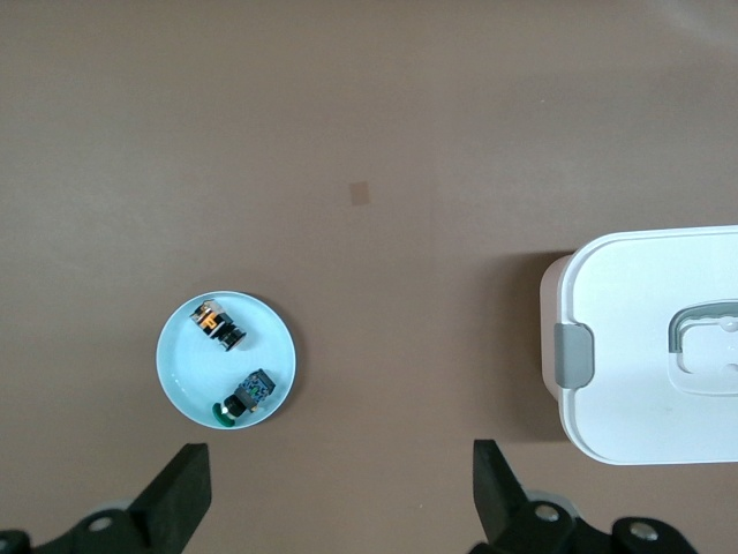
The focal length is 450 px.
1. Kindly provide the distance between the spot at pixel [194, 506] and the spot at pixel [377, 500]. Use centimetres.
53.8
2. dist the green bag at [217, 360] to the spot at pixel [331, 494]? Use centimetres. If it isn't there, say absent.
absent
3. Where in the image can you see the plate? If it isn't there, say absent.
[183, 369]
4. Please compute the straight-line distance between the spot at pixel [457, 87] and the spot at pixel [132, 536]. Use centimetres.
59.8
5. Please report the distance between the lens and the box. Use centimetres. If it isn't there, say absent.
44.2
